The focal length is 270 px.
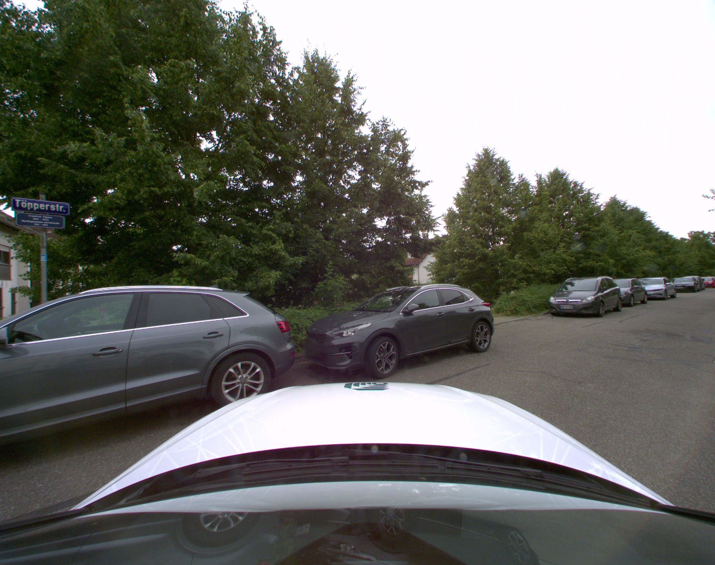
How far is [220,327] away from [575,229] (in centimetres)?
2470

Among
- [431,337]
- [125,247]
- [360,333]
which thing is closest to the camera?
[360,333]

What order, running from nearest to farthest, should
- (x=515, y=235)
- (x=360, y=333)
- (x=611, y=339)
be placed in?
(x=360, y=333) < (x=611, y=339) < (x=515, y=235)

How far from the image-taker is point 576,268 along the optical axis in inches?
790

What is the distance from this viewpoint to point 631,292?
1366 cm

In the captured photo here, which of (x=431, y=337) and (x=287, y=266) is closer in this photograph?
(x=431, y=337)

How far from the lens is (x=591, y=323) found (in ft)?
29.2

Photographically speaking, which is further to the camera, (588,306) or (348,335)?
(588,306)

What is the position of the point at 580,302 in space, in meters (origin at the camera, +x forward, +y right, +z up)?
(10.42, 8.49, -0.83)

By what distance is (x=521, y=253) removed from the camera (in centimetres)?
1558

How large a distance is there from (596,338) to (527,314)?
5.28m

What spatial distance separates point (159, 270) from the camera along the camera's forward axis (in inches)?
307

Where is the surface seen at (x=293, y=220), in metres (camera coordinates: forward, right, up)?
(9.25, -2.37, 2.06)

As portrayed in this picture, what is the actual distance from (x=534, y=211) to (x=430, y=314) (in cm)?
1646

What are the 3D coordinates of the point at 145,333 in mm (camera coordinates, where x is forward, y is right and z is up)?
(2882, -2336, -557)

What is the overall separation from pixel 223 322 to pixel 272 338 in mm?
640

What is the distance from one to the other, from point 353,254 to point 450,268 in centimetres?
842

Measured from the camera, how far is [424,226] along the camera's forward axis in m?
11.3

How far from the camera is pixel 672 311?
11384 millimetres

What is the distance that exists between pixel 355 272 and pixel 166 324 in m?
9.45

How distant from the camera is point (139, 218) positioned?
18.1 ft

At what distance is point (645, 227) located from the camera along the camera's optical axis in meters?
30.6

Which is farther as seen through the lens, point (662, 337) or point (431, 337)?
point (662, 337)
